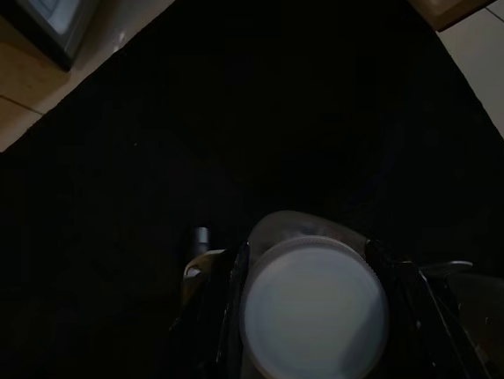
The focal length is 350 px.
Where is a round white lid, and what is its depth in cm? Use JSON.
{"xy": [313, 319], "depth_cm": 8.2}
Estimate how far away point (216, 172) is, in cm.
54.4
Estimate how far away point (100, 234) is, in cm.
51.0
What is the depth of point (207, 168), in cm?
54.0
